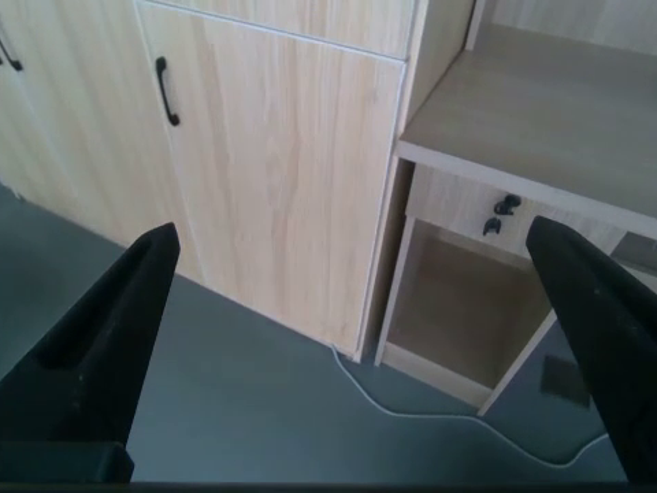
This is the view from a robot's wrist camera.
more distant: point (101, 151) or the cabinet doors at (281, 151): Point (101, 151)
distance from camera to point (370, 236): 74.7 centimeters
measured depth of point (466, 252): 116.3 centimeters
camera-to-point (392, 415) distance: 100.4 centimeters
